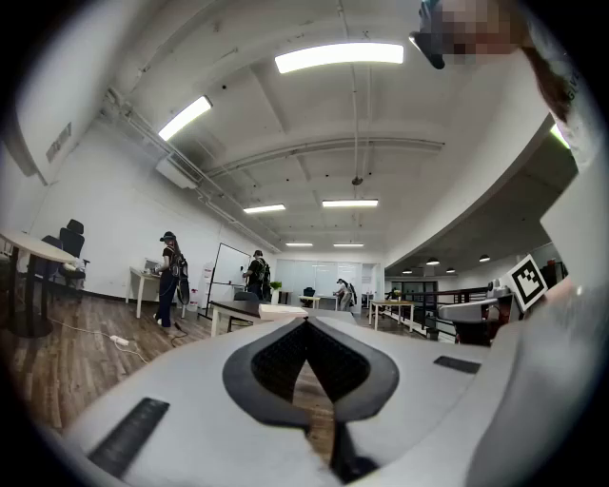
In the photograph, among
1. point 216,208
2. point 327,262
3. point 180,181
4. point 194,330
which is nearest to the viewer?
point 194,330

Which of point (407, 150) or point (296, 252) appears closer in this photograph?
point (407, 150)

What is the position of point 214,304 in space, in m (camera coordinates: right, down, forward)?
(-0.808, 0.544, 1.121)

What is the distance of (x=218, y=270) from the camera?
2971mm

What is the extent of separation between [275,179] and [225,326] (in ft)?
12.378

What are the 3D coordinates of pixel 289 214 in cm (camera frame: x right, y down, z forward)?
(-57.8, -120.9, 565.1)

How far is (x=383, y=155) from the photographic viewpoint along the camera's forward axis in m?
2.535

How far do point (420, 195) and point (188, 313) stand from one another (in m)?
6.304

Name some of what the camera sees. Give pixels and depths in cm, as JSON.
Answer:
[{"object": "folder", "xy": [283, 311], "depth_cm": 95.2}]

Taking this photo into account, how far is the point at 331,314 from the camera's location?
54.04 inches

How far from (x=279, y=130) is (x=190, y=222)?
3.305 metres

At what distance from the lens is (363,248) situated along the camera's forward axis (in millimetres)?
6339

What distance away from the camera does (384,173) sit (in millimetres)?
3012

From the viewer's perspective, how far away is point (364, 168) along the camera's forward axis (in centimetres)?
286.4

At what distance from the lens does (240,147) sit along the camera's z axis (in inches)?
102.62

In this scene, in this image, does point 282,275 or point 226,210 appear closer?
point 226,210

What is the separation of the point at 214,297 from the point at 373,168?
575.2 cm

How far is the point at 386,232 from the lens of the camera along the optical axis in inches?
236.63
